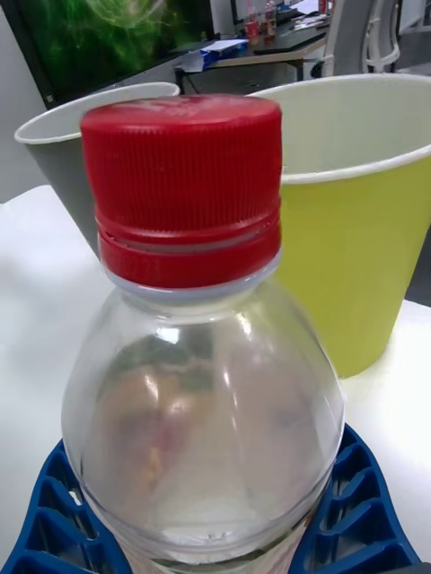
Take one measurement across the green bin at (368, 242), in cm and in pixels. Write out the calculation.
Real size ~ 26.3 cm
Opposite edges: (341, 77), (378, 356)
Size in pixels = sqrt((378 - 341)**2 + (356 - 77)**2) = 281 px
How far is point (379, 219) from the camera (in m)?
0.21
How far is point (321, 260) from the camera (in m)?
0.23
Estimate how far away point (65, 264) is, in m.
0.62
